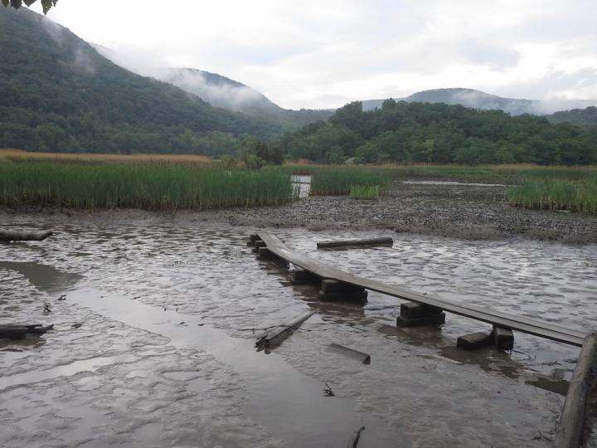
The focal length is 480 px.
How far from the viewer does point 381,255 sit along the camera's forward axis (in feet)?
27.6

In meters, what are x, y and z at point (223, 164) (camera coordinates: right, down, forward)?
(-4.10, -3.24, 26.00)

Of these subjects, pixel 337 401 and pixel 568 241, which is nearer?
pixel 337 401

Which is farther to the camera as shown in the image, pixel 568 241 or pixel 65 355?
pixel 568 241

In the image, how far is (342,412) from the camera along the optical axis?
3072mm

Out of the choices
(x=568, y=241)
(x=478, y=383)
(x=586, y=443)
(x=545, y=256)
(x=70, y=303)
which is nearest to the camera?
(x=586, y=443)

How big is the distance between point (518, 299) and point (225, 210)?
985cm

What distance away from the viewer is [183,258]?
777cm

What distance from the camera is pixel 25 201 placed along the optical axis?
505 inches

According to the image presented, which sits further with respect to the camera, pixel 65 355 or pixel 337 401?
pixel 65 355

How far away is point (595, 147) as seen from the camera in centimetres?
5772

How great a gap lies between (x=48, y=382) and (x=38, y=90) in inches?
2359

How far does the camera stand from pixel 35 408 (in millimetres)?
3004

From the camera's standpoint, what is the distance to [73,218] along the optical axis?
12.0 m

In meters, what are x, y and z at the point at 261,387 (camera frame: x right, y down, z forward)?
(-0.26, 1.16, 3.38)

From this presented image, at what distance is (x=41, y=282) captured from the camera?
6055 millimetres

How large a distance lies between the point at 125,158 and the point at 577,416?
98.1 ft

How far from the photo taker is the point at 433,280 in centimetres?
658

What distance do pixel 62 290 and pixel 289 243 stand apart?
4.70 meters

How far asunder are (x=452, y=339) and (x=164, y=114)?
79.0m

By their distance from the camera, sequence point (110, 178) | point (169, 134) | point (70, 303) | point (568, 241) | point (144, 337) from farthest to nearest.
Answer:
point (169, 134), point (110, 178), point (568, 241), point (70, 303), point (144, 337)

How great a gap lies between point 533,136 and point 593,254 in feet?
180

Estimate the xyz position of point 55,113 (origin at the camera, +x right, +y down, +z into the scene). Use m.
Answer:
(-26.76, -12.21, 52.50)
